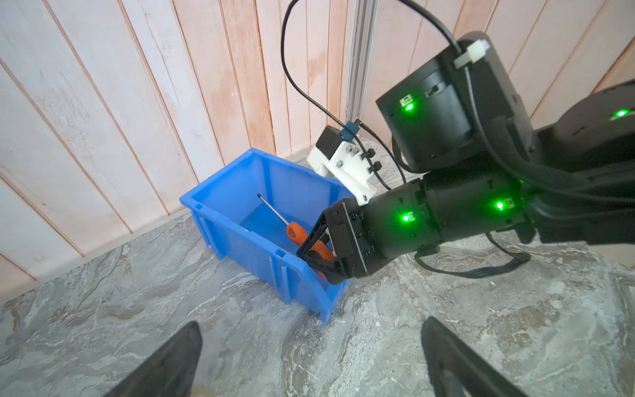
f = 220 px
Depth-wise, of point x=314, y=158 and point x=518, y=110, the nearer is point x=518, y=110.
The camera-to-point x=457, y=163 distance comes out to 156 mm.
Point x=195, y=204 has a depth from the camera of 301 mm.
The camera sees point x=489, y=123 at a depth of 129 mm.
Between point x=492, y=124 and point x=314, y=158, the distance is 156 mm.
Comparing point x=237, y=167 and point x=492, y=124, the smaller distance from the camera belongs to point x=492, y=124.
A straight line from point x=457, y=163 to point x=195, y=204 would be 298 mm long.
